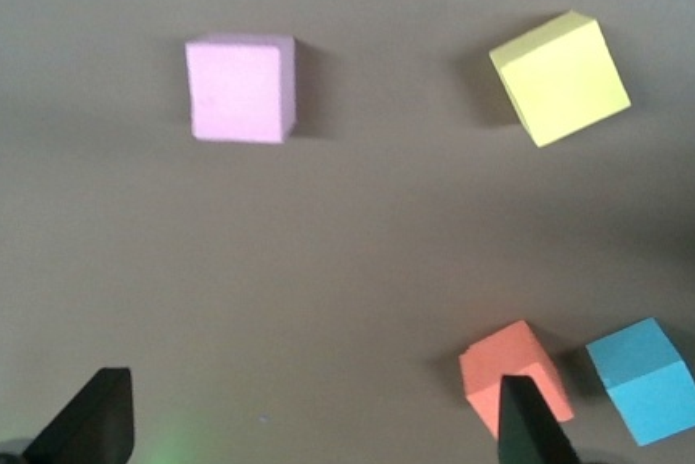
Input: For a grab at the centre of this view, which way should the robot correct to get the yellow cube at (560, 74), left or right?
Output: Right
Input: With the camera held level facing south, which way from centre lies the yellow cube at (560, 74), west or east?
Output: West
